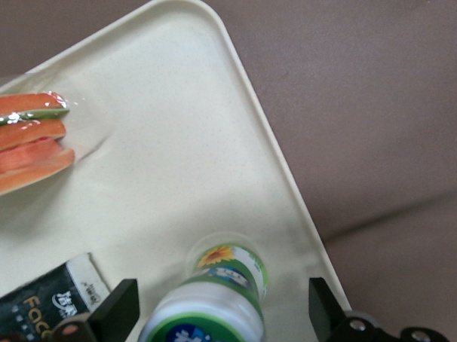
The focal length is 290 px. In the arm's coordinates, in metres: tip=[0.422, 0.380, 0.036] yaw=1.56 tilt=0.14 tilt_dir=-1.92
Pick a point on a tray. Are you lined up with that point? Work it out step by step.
Tray: at (185, 165)
Spot straight below the gripper: (226, 280)
Offset right in the picture ≈ -0.035 m
Offset up in the picture ≈ 0.061 m
Picture right, in the arm's axes = (cos(yaw), sin(yaw)) = (cos(1.56), sin(1.56)) = (0.011, 1.000)
Picture up, in the arm's axes = (-sin(yaw), cos(yaw)) = (-1.000, 0.011)
Move = offset right · picture right + offset up · picture up = -0.035 · (0.011, 1.000) + 0.061 · (-1.000, 0.011) = (-0.061, -0.034) m
New position = tip + move = (0.422, 0.380) + (-0.061, -0.034) = (0.361, 0.346) m
Length of the move = √((-0.061)² + (-0.034)²) = 0.070 m
Lined up (within 0.02 m)? 0.070 ≥ 0.02, so no
